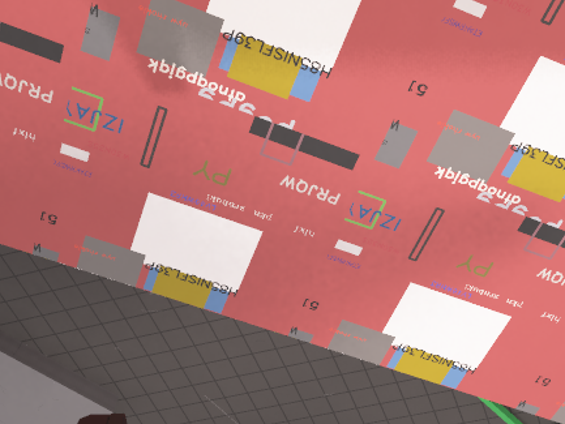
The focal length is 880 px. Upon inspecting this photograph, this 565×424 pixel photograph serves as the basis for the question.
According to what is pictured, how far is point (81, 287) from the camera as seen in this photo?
0.295 m

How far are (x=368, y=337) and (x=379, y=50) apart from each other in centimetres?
7.3

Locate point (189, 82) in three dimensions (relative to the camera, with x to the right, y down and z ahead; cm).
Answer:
(-1.8, -2.5, 17.1)

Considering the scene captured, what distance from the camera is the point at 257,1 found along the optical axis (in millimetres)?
160

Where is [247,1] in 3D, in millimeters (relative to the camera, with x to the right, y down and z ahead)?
(-6, -38, 160)

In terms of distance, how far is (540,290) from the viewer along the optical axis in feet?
0.623

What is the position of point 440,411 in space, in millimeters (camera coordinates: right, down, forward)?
(56, 72, 310)

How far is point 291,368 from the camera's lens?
1.003 ft

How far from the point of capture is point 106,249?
19.8 centimetres

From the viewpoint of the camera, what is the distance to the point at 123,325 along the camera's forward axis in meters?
0.303

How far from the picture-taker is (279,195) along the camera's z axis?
7.23 inches

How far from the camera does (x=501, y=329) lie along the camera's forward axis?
0.649 feet

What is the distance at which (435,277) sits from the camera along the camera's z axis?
19.1 centimetres
